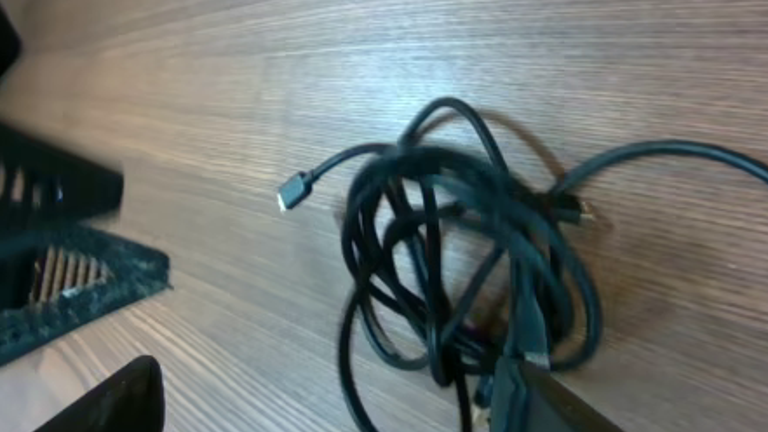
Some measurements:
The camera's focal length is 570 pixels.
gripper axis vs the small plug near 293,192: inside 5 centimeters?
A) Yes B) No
B) No
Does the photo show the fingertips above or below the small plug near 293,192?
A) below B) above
A) below
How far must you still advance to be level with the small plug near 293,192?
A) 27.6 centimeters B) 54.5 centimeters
A) 27.6 centimeters
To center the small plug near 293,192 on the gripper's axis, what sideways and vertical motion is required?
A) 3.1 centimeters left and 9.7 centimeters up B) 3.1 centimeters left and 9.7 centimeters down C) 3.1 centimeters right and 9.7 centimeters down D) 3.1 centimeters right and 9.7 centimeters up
B) 3.1 centimeters left and 9.7 centimeters down
